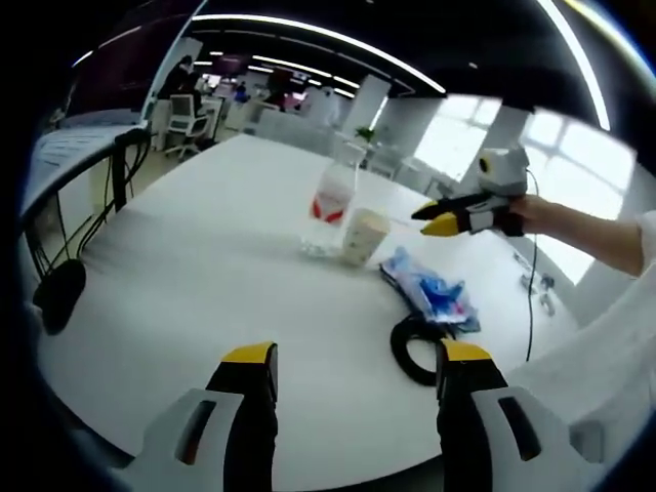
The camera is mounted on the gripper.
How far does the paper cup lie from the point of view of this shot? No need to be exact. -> about 0.33 m
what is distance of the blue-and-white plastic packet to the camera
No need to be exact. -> about 0.31 m
